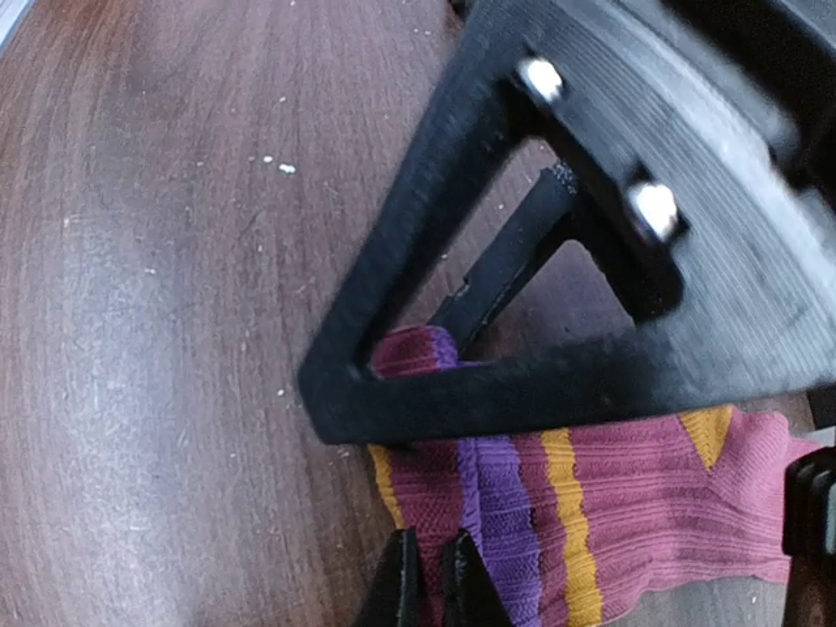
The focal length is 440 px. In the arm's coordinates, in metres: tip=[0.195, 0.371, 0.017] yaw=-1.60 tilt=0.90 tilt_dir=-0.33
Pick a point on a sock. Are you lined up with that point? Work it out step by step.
Sock: pixel (584, 519)
Going straight down, the gripper lands at: (431, 547)
Error right in the picture ≈ 0.048 m
Error up in the picture ≈ 0.003 m
Picture right, in the arm's axes = (cos(yaw), sin(yaw)) = (cos(-1.60), sin(-1.60)) = (-0.029, -1.000)
Picture up, in the arm's axes = (-sin(yaw), cos(yaw)) = (1.000, -0.029)
Move = error right × picture right + error up × picture up = 0.048 × (-0.029, -1.000) + 0.003 × (1.000, -0.029) = (0.002, -0.048) m
Target = tip + move = (0.195, 0.371) + (0.002, -0.048) = (0.197, 0.323) m
Distance to move = √(0.002² + (-0.048)²) = 0.048 m
Lined up (within 0.02 m)? 0.048 ≥ 0.02, so no
